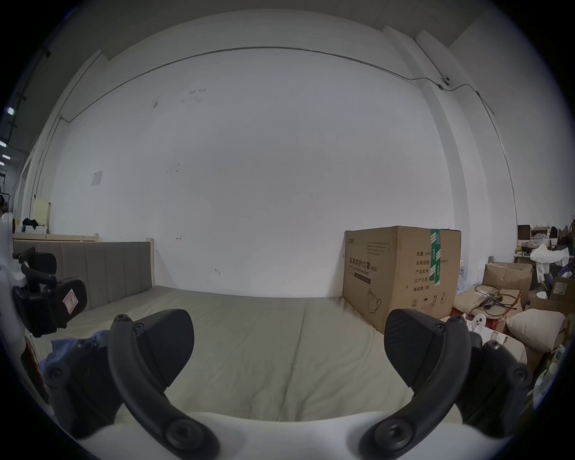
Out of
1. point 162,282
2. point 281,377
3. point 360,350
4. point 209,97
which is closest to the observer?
point 281,377

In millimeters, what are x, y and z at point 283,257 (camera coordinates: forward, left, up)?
(1201, 28, -195)

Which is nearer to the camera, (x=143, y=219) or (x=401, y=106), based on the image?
(x=143, y=219)

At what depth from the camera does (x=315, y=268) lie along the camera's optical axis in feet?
3.98

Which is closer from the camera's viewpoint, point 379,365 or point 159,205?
point 379,365

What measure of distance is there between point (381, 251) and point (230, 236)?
37.95 inches

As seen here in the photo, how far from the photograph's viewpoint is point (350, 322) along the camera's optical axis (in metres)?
0.76

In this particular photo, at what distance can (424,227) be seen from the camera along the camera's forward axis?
4.202 feet

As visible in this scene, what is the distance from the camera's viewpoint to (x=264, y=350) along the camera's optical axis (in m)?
0.54

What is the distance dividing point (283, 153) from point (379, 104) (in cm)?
121.1

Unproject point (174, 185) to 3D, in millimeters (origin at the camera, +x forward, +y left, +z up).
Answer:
(1167, 905, 359)

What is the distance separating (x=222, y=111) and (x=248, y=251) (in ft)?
4.07

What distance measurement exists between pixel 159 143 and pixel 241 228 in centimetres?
116.5

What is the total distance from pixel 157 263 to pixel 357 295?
1.50 m

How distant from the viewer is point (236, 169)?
47.57 inches

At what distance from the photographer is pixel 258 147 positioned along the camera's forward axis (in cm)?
122.8

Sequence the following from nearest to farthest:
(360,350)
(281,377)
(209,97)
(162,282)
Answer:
(281,377), (360,350), (162,282), (209,97)

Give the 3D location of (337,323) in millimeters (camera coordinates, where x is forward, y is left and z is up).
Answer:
(760, -252, -469)

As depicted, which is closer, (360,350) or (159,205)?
(360,350)

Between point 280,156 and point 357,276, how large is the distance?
3.319ft

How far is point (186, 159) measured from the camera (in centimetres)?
118.3

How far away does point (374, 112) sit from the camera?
1303mm

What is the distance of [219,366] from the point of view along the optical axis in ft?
1.32
